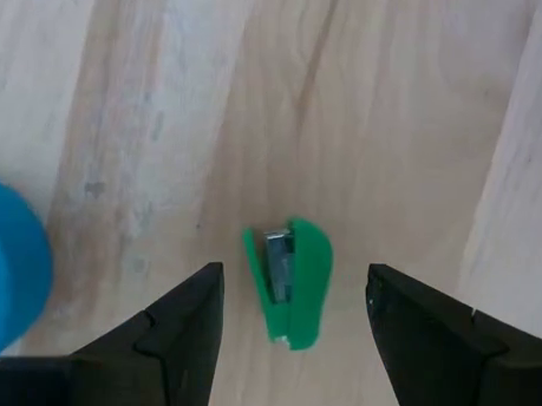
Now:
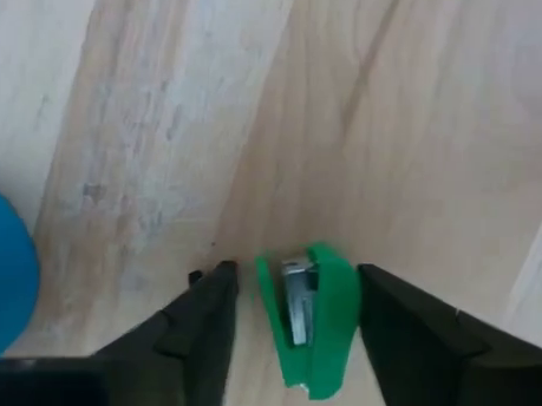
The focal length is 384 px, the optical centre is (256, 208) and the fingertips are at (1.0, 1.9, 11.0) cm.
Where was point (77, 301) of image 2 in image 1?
[85, 284]
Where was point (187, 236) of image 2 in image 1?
[175, 221]
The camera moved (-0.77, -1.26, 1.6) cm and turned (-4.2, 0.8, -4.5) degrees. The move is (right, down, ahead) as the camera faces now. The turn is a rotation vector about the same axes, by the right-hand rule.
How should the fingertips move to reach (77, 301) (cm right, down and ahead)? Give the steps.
Match in image 1: (85, 284)
Lens distortion: small
Without the rotation = (85, 284) rotated by (4.2, -0.8, 4.5) degrees = (76, 242)
Shift in y = 242 - 301 = -59 px
Pixels from centre = 242 - 208 = 34 px
Depth = (focal length * move down - pixels from centre * move ahead) / shift = (384 * (-1.26) - 34 * 1.6) / (-59) = (-483.84 - 54.4) / (-59) = -538.24 / (-59) = 9.1 cm
Right of the camera = (x - centre x) * depth / focal length = (77 - 256) * 9.1 / 384 = -4.2 cm
Down from the camera = (y - centre y) * depth / focal length = (301 - 208) * 9.1 / 384 = 2.2 cm
From the fingertips = (right, down, depth) - fingertips = (-4.2, 2.2, 9.1) - (1.0, 1.9, 11.0) = (-5.2, 0.3, -1.9) cm
Is that point where the fingertips would close? no
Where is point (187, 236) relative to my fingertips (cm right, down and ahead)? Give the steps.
Match in image 1: (175, 221)
Lens distortion: small
Without the rotation = (175, 221) rotated by (4.2, -0.8, 4.5) degrees = (170, 186)
Shift in y = 186 - 236 = -50 px
Pixels from centre = 186 - 208 = -22 px
Depth = (focal length * move down - pixels from centre * move ahead) / shift = (384 * (-1.26) - (-22) * 1.6) / (-50) = (-483.84 - (-35.2)) / (-50) = -448.64 / (-50) = 9.0 cm
Right of the camera = (x - centre x) * depth / focal length = (187 - 256) * 9.0 / 384 = -1.6 cm
Down from the camera = (y - centre y) * depth / focal length = (236 - 208) * 9.0 / 384 = 0.7 cm
From the fingertips = (right, down, depth) - fingertips = (-1.6, 0.7, 9.0) - (1.0, 1.9, 11.0) = (-2.6, -1.2, -2.0) cm
Is that point where the fingertips would close? no
